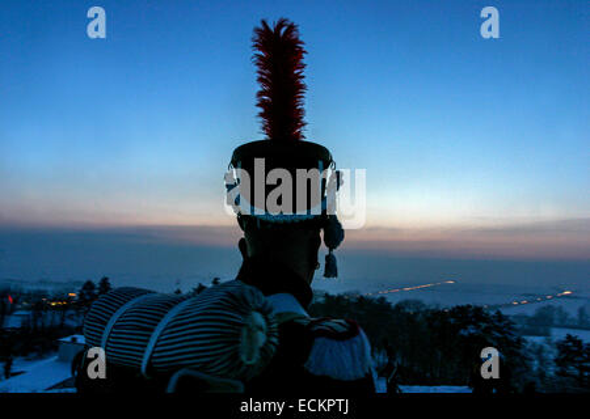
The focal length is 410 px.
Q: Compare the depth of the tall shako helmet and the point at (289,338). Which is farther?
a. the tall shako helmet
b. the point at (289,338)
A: a. the tall shako helmet
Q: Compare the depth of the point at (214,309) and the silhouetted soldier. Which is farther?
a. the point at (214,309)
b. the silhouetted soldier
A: b. the silhouetted soldier
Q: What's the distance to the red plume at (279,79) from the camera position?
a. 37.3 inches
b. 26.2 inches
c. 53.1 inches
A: a. 37.3 inches
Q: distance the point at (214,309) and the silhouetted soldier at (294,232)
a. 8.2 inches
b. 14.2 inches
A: b. 14.2 inches
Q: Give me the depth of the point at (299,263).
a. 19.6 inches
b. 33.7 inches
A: b. 33.7 inches
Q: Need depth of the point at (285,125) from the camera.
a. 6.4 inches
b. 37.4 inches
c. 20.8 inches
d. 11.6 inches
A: b. 37.4 inches
